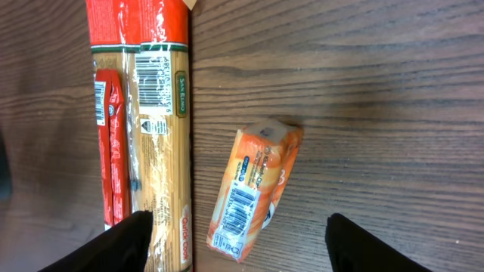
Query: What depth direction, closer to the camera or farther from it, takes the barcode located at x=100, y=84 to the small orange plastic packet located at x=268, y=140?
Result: closer
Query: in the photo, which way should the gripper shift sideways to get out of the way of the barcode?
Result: right
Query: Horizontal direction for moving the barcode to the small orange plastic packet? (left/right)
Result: right
